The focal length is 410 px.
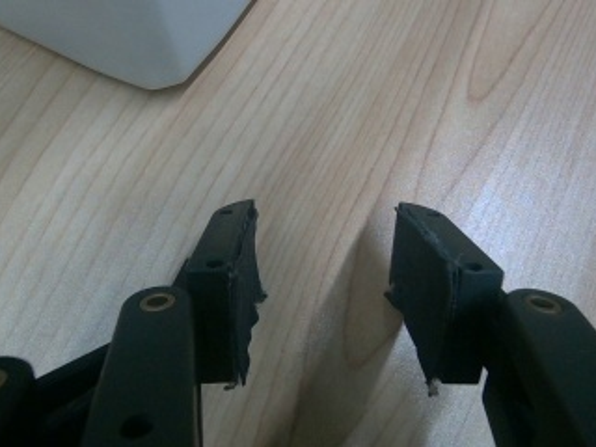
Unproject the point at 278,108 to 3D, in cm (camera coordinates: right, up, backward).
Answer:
(-0.6, 3.5, -12.5)

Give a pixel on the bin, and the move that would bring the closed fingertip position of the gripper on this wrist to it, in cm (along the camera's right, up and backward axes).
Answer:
(127, 38), offset (-5.0, 5.4, 1.4)

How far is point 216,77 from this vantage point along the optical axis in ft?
0.42

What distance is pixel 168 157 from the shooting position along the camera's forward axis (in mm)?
119

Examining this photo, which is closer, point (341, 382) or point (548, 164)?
point (341, 382)

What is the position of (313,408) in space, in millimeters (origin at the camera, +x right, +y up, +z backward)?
(4, -46, -99)

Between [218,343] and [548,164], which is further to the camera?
[548,164]

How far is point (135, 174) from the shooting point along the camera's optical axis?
117 mm

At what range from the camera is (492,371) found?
7.1 centimetres

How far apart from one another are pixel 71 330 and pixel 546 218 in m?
0.13

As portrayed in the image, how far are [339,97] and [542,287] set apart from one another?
80mm

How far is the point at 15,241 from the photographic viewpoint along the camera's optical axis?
11.0 centimetres

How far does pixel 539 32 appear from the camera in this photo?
0.453 feet

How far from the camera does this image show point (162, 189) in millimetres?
116

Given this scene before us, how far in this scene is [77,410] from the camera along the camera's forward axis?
6.0cm

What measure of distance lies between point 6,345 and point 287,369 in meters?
0.07

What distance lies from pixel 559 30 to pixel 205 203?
132mm
